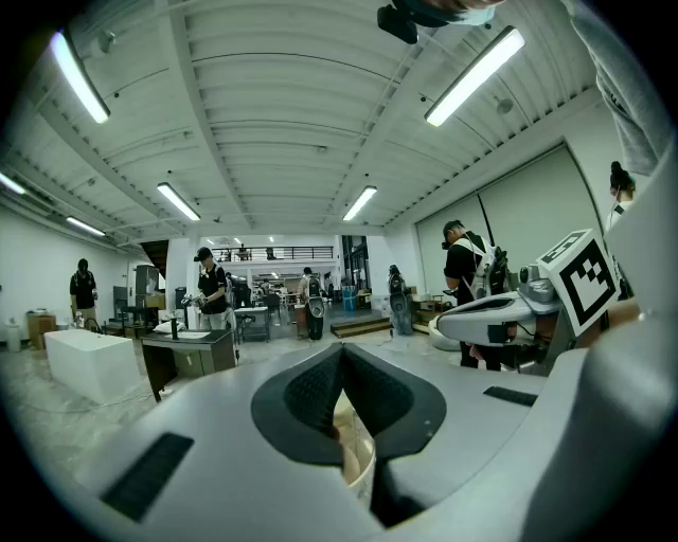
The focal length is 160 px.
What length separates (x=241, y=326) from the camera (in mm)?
3394

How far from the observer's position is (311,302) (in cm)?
325.8

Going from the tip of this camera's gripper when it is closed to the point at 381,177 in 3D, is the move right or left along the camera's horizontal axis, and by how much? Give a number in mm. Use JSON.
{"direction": "right", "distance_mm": 732}

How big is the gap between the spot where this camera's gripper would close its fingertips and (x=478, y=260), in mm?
1321

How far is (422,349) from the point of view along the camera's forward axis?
2193mm

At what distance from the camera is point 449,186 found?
100.99 inches

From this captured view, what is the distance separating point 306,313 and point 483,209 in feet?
13.389

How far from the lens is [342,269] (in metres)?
5.900

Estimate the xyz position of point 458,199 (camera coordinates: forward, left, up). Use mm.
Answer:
(2604, -2364, 1338)

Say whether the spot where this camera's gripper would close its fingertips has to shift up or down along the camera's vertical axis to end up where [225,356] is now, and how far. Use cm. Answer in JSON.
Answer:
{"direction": "down", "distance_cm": 78.2}

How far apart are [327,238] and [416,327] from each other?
496.0cm

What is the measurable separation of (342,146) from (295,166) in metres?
0.768

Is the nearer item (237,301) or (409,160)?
(409,160)

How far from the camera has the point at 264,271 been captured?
226.35 inches

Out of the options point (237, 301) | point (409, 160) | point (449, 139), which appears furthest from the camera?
point (237, 301)

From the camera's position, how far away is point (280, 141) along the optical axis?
63.04 inches

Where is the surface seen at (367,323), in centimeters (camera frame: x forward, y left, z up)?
(380.0, -68.4, -142.4)

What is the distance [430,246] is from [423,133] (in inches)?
98.90

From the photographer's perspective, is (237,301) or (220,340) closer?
(220,340)

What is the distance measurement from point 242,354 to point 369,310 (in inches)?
155.04

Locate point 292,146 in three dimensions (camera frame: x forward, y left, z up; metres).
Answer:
(1.718, 0.600, 1.545)

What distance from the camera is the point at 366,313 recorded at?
15.648ft

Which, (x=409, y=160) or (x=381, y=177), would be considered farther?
(x=381, y=177)

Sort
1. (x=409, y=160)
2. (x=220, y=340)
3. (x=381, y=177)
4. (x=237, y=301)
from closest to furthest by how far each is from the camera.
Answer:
(x=220, y=340) → (x=409, y=160) → (x=381, y=177) → (x=237, y=301)

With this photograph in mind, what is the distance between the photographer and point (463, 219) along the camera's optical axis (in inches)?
103.13

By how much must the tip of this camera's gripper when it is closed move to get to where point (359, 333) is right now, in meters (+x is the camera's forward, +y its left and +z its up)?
(3.406, -0.458, -1.524)

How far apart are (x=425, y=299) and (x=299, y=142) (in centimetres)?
370.5
